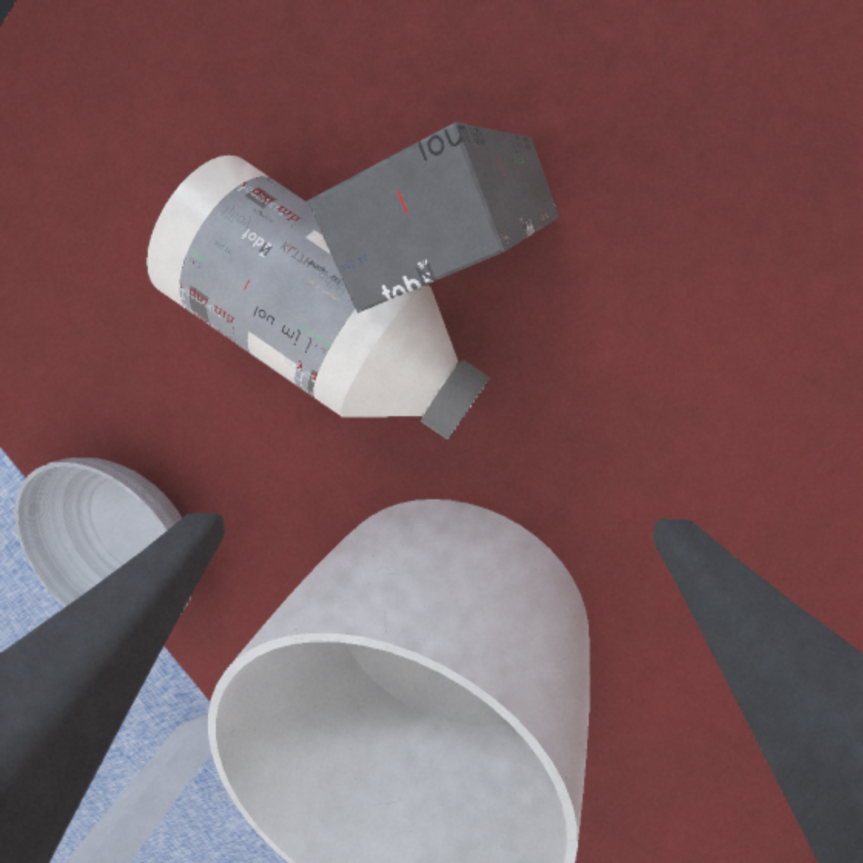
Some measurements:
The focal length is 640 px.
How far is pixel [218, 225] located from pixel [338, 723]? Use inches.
9.9 inches
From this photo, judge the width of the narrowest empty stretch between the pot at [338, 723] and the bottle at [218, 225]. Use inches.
1.8 inches
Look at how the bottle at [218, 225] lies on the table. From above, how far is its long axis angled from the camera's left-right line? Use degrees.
30°
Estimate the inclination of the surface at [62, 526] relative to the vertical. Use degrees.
45°
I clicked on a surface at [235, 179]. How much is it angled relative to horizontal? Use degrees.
68°
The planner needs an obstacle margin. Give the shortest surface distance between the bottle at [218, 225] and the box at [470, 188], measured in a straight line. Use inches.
0.3 inches
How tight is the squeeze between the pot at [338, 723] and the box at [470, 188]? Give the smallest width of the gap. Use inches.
4.3 inches
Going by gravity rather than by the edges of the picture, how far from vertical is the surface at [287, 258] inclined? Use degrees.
51°
